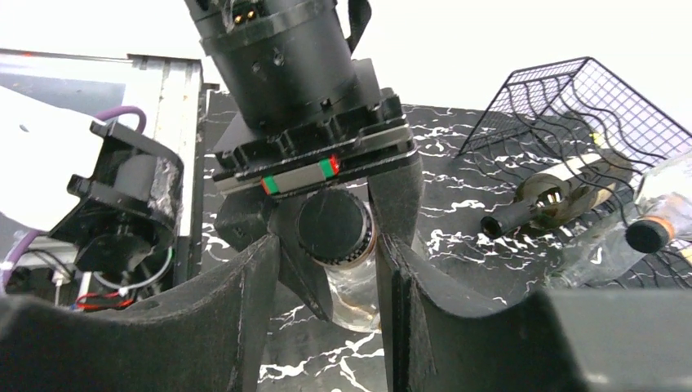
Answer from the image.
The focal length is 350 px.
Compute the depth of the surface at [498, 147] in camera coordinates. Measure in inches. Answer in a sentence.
From the lens, the surface at [498, 147] is about 23.1 inches away.

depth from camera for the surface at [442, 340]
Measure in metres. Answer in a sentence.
Seen from the camera, the surface at [442, 340] lies at a depth of 0.057 metres.

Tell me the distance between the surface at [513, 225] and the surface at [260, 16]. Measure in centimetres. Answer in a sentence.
Taking depth into account, the surface at [513, 225] and the surface at [260, 16] are 37.6 centimetres apart.

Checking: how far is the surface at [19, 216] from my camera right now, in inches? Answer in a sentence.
The surface at [19, 216] appears at a camera distance of 8.3 inches.

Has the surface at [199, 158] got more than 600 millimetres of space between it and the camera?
No

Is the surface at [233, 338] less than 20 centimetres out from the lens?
Yes

